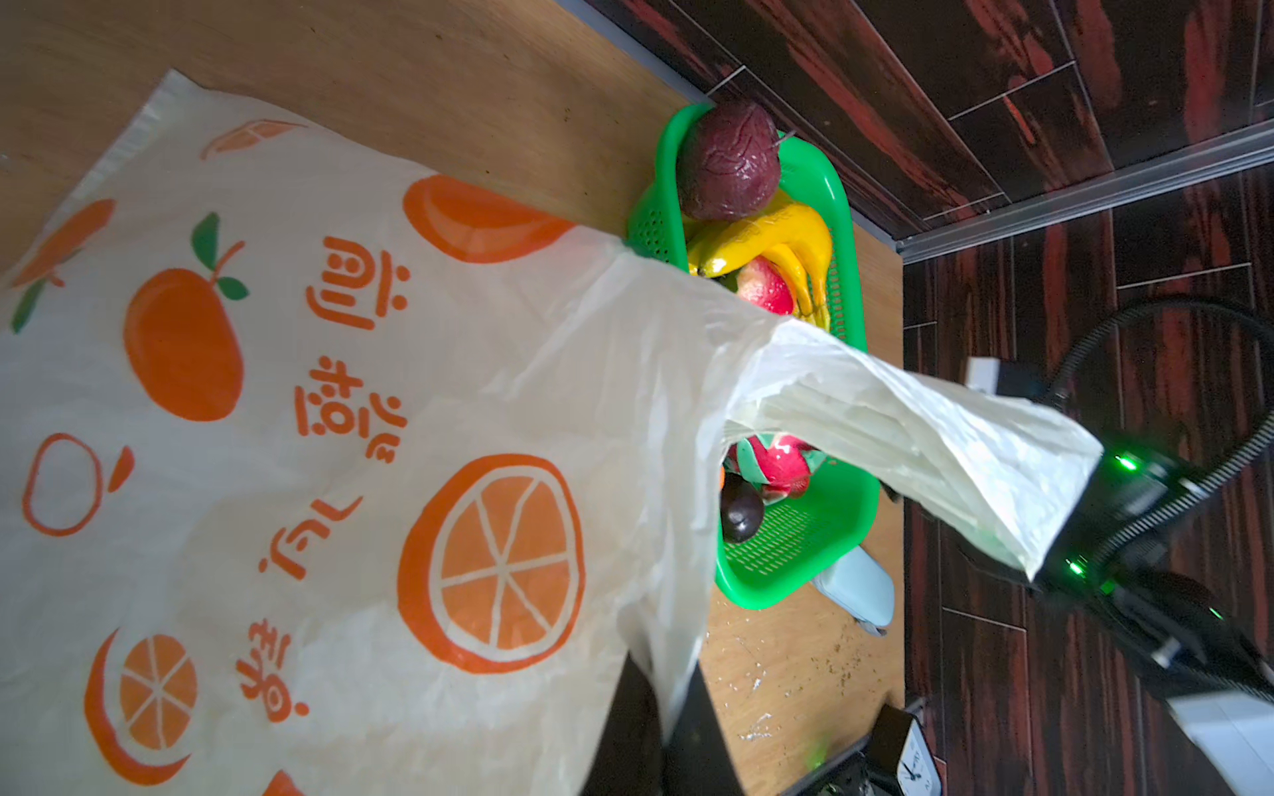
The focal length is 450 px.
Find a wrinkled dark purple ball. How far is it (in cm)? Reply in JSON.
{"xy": [727, 158], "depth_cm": 30.4}
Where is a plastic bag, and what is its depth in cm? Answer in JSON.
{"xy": [369, 410], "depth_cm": 13.8}
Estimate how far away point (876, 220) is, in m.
0.741
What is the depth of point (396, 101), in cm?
29.6
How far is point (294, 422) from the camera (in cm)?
13.6
